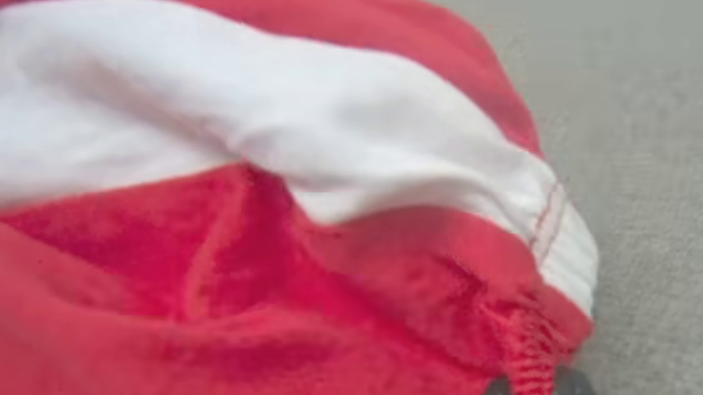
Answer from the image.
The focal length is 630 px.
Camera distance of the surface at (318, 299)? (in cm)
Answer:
11.9 centimetres
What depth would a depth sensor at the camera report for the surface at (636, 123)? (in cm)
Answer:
19.3 centimetres
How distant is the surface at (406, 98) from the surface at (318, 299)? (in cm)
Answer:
3.9 centimetres
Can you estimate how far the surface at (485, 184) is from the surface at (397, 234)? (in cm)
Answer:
1.7 centimetres
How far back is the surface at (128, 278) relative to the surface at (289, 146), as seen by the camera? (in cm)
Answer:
2.0 centimetres
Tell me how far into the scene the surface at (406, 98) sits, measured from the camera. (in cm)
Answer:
11.0 centimetres
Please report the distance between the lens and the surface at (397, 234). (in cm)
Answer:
11.1 centimetres
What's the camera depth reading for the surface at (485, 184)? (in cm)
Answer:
10.9 centimetres
